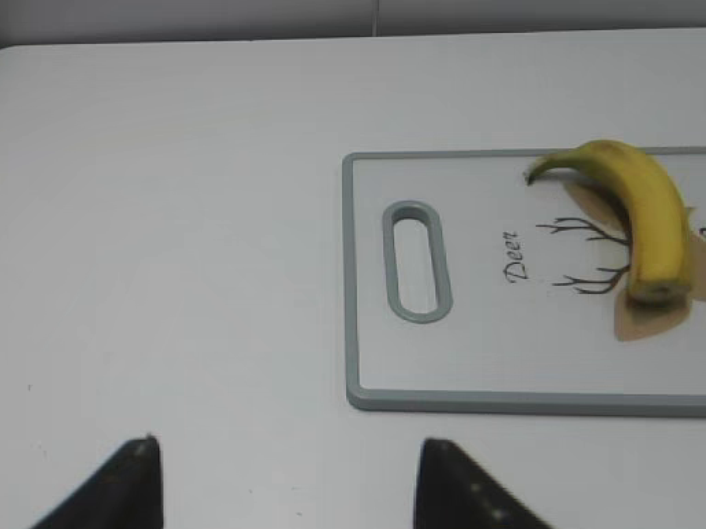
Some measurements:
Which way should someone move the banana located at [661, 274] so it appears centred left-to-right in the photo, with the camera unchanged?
Left
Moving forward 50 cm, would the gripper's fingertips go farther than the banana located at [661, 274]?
Yes
